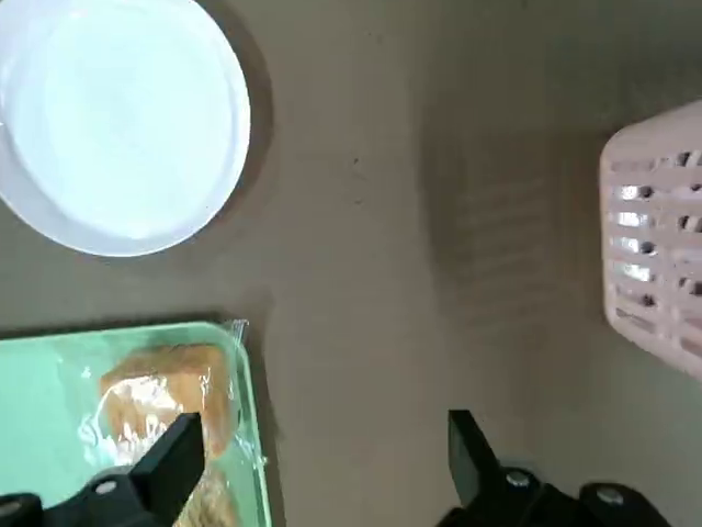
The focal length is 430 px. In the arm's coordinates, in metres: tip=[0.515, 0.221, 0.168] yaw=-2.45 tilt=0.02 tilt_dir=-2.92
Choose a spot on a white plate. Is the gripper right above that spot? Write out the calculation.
White plate: pixel (125, 109)
Spot straight below the gripper: (337, 310)
Offset right in the picture ≈ -0.144 m
Offset up in the picture ≈ 0.146 m
Picture right, in the arm's axes = (cos(yaw), sin(yaw)) = (cos(-2.45), sin(-2.45)) = (-0.770, -0.638)
Picture up, in the arm's axes = (-sin(yaw), cos(yaw)) = (0.638, -0.770)
Move = offset right * picture right + offset up * picture up = -0.144 * (-0.770, -0.638) + 0.146 * (0.638, -0.770) = (0.204, -0.021) m
New position = tip + move = (0.515, 0.221) + (0.204, -0.021) = (0.719, 0.200) m
Length of the move = sqrt(0.204^2 + (-0.021)^2) = 0.205 m
Lined up (within 0.02 m)? 0.205 >= 0.02, so no
